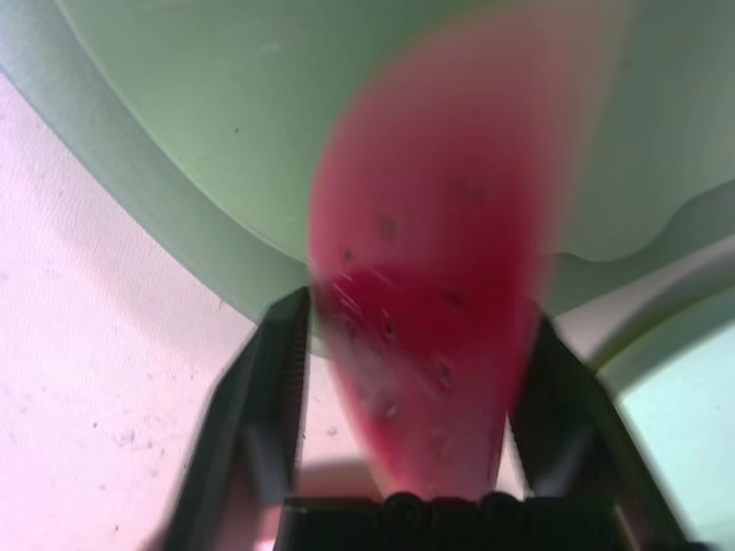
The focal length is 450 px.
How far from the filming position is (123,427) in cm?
15.3

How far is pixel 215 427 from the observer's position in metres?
0.079

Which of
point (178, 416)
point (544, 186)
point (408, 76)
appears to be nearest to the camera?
point (408, 76)

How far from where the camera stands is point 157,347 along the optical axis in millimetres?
136

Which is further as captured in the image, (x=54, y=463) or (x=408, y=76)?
(x=54, y=463)

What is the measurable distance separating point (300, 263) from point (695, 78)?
11.1 centimetres

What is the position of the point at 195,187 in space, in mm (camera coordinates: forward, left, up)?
(117, 43, 23)

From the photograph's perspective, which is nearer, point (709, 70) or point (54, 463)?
point (709, 70)

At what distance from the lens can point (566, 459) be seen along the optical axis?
0.280 feet

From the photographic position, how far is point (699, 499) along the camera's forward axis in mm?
197

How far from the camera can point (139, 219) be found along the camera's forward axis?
4.68 inches

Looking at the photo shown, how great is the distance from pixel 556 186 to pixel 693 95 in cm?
3.8

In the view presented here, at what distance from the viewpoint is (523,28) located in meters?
0.095

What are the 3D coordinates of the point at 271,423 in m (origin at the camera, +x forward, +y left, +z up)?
(0.081, 0.016, -0.026)

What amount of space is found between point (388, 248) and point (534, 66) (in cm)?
5.0

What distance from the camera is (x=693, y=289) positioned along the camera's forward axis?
0.143 m
